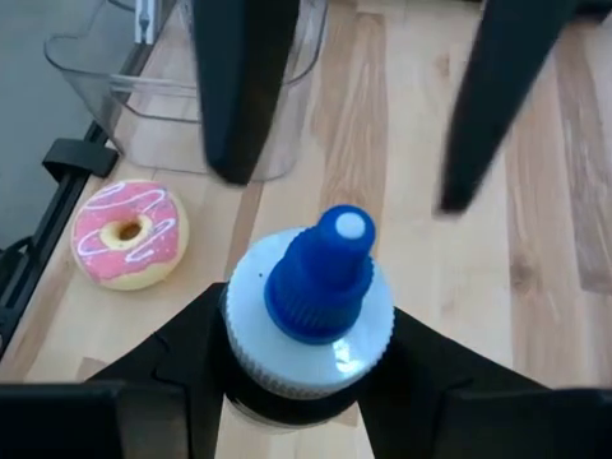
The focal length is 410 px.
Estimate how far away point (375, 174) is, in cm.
32.1
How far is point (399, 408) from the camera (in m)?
0.072
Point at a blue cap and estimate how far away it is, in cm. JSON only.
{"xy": [319, 279], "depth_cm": 6.3}
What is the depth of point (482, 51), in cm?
5.3
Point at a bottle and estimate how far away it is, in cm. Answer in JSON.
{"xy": [307, 310], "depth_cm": 6.6}
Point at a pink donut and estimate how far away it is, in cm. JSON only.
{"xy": [129, 230], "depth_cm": 29.3}
